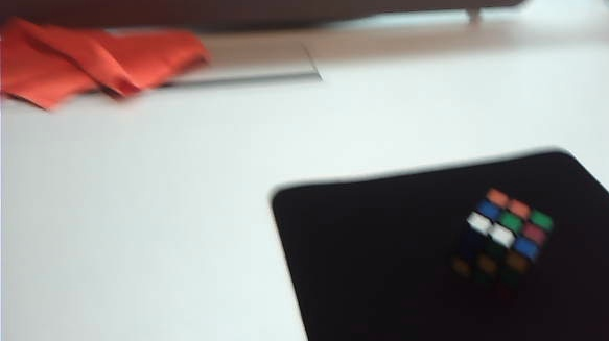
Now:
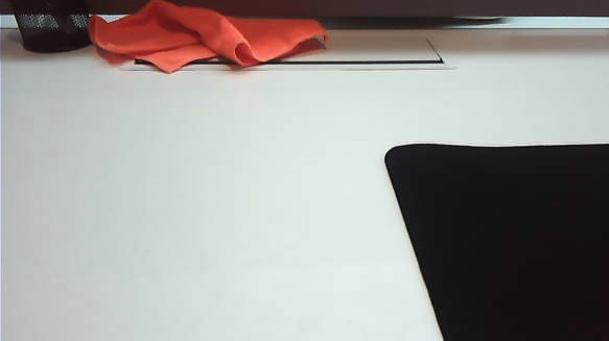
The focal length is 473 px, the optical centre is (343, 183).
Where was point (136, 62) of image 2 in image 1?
[11, 97]
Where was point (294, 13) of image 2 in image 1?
[171, 23]
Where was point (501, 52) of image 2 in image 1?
[371, 59]
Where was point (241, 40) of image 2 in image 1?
[119, 70]
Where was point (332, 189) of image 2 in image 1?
[224, 236]
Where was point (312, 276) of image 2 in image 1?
[213, 329]
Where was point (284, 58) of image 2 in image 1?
[167, 79]
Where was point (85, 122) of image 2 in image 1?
out of view
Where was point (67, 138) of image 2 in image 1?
out of view
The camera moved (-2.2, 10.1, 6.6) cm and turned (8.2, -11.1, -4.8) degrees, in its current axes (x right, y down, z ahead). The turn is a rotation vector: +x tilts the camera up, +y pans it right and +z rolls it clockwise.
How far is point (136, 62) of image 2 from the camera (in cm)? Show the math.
Same point in image 1: (11, 97)
Lens distortion: small
Without the rotation = (11, 97) rotated by (-8.2, 11.1, 4.8) degrees = (142, 150)
Disparity in y = 150 − 62 = 88 px
Pixels from centre = 150 − 183 = -33 px
Depth = (focal length × move down − pixels from centre × move ahead) ÷ disparity = (473 × 10.1 − (-33) × 6.6) ÷ 88 = (4777.3 − (-217.8)) ÷ 88 = 4995.1 ÷ 88 = 56.8 cm
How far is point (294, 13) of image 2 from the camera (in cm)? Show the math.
Same point in image 1: (171, 23)
Lens distortion: small
Without the rotation = (171, 23) rotated by (-8.2, 11.1, 4.8) degrees = (283, 92)
Disparity in y = 92 − 13 = 79 px
Pixels from centre = 92 − 183 = -91 px
Depth = (focal length × move down − pixels from centre × move ahead) ÷ disparity = (473 × 10.1 − (-91) × 6.6) ÷ 79 = (4777.3 − (-600.6)) ÷ 79 = 5377.9 ÷ 79 = 68.1 cm
